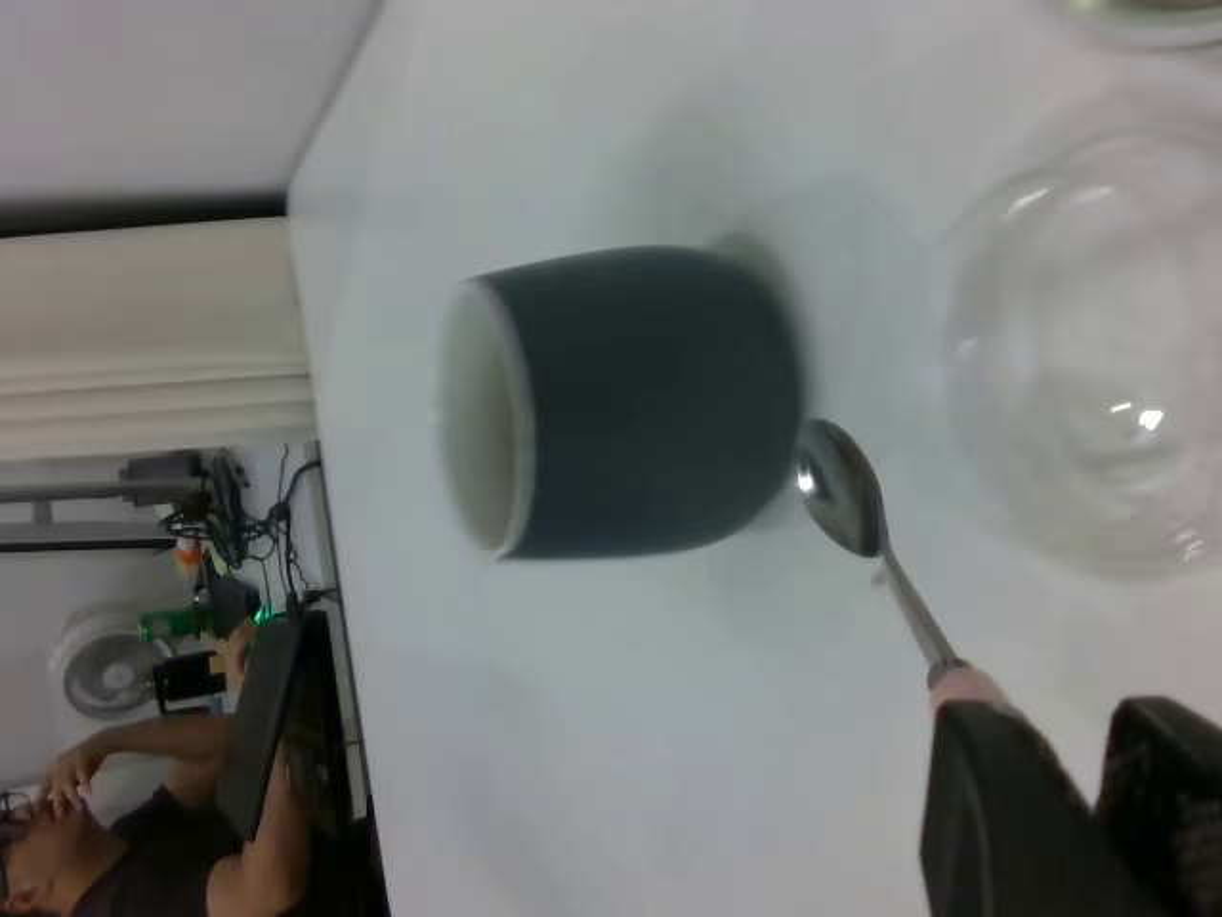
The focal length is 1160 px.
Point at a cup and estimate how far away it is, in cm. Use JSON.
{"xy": [621, 383], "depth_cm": 30.5}
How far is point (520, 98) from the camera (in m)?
0.495
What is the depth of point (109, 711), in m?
2.599
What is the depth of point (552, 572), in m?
0.524
